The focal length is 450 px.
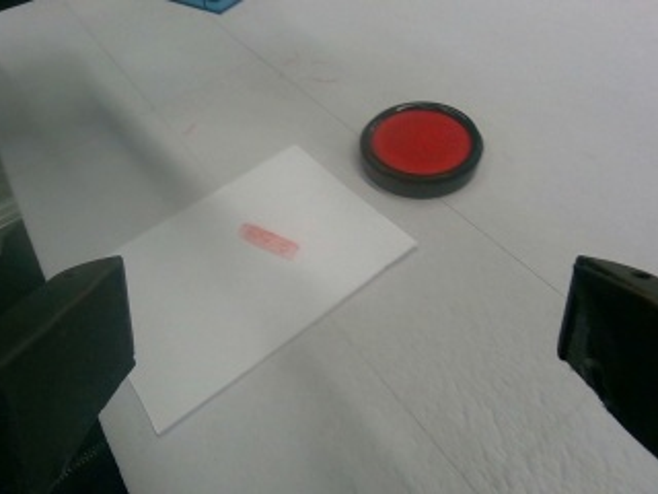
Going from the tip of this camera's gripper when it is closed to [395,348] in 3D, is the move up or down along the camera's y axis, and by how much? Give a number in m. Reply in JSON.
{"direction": "down", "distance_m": 0.039}

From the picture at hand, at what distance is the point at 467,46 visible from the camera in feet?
1.101

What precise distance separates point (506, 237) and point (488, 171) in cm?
4.7

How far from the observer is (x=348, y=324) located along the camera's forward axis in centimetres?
20.9

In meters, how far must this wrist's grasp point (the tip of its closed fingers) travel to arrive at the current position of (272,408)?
0.101

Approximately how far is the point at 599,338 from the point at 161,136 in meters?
0.280

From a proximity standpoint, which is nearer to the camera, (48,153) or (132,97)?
(48,153)

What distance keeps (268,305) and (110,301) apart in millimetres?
139

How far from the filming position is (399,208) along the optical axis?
0.247 metres

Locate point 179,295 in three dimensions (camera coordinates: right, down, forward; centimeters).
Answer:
(-7.5, 2.4, 22.2)

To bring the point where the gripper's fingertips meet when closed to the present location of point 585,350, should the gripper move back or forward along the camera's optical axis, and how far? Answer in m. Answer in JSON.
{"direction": "back", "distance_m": 0.023}

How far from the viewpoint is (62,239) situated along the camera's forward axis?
247 millimetres

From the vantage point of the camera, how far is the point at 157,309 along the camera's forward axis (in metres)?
0.218

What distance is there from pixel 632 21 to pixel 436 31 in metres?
0.140

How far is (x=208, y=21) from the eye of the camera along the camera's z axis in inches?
14.99

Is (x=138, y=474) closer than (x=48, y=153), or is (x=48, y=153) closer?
(x=138, y=474)

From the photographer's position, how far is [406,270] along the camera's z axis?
22.4cm

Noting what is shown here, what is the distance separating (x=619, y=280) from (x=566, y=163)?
205 millimetres

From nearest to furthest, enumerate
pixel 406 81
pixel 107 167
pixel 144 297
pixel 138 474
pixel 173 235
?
1. pixel 138 474
2. pixel 144 297
3. pixel 173 235
4. pixel 107 167
5. pixel 406 81

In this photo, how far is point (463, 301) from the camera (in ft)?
0.698

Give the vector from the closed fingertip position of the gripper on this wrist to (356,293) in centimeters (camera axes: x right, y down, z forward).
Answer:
(1.1, 1.6, 10.5)

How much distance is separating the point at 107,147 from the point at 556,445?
29.9 cm

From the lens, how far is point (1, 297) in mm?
279

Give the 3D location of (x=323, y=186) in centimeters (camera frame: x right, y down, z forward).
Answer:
(-0.3, -3.5, 26.0)

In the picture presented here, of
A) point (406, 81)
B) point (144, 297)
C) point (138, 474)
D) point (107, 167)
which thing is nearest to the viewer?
point (138, 474)

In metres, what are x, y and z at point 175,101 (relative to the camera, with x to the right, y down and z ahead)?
(-0.111, -0.105, 0.316)

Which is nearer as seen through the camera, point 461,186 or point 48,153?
point 461,186
